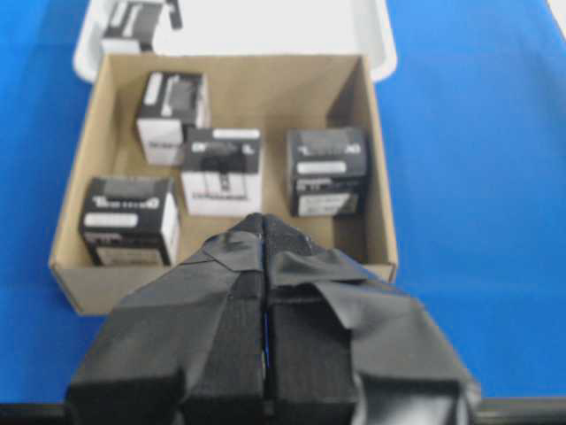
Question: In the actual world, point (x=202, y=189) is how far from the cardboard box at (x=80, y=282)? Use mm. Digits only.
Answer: 106

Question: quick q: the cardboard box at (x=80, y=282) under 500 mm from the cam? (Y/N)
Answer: Y

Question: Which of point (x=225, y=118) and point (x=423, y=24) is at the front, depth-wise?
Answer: point (x=225, y=118)

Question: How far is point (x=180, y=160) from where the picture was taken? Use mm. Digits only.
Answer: 446

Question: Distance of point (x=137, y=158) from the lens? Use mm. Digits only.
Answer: 455

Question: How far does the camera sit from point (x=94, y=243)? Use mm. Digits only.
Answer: 368

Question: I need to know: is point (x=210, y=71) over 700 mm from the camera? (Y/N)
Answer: N

